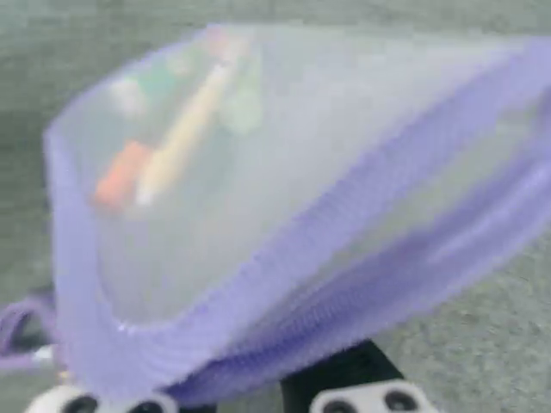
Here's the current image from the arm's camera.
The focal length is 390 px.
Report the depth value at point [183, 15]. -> 257 mm
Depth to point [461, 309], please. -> 226 mm
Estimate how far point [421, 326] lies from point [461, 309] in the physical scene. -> 28 mm
